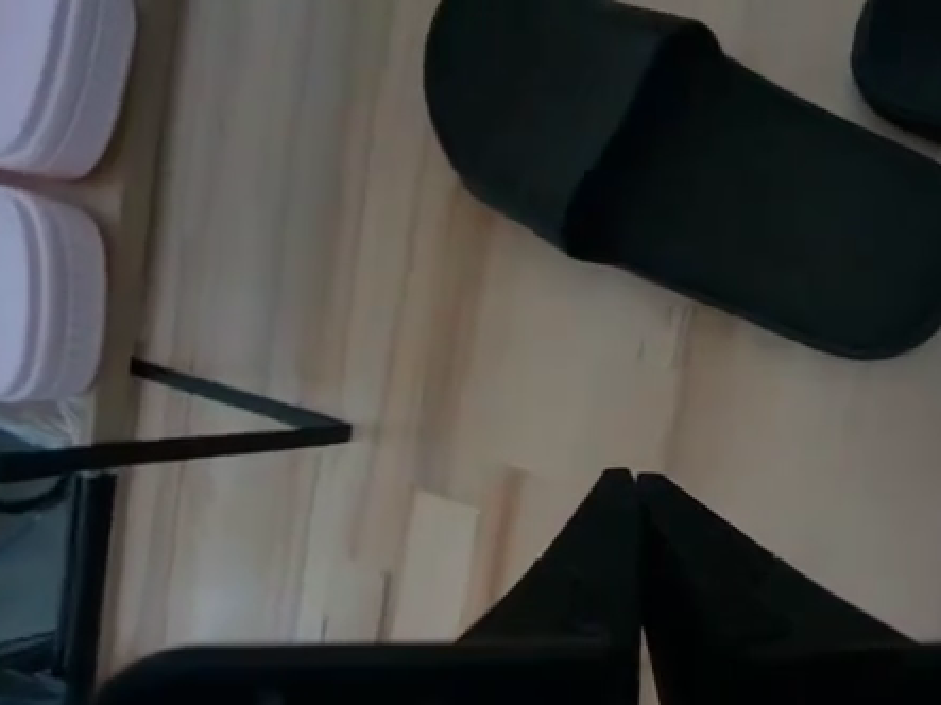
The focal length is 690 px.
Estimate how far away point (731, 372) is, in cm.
31.0
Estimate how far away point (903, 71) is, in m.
0.258
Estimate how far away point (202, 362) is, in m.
0.450
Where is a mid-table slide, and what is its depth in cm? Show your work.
Position in the image: (716, 179)
Edges: (653, 281), (736, 60)
Size in pixels = sqrt((736 - 653)^2 + (281 - 60)^2) = 236 px
Actual size: about 9.5 cm
Distance = focal length * actual size / size in pixels = 690 * 9.5 / 236 = 27.8 cm
